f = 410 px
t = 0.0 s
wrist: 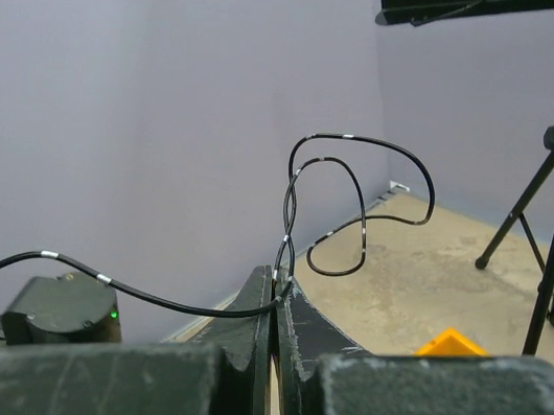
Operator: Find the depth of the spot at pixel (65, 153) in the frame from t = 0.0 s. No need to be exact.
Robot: 59 cm
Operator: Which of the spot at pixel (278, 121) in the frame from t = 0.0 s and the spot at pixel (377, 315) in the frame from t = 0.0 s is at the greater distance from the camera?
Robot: the spot at pixel (278, 121) in the frame from t = 0.0 s
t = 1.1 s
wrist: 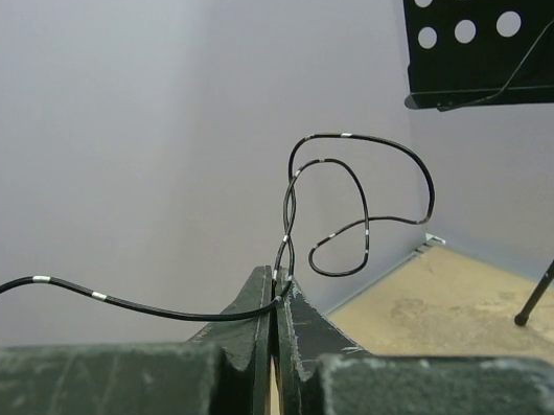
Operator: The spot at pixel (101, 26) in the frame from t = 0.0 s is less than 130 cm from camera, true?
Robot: yep
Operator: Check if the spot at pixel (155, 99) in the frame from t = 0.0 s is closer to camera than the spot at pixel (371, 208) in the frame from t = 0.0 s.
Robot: yep
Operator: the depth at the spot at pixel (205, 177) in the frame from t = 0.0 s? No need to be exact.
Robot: 73 cm
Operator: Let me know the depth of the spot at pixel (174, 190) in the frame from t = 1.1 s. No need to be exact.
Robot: 69 cm
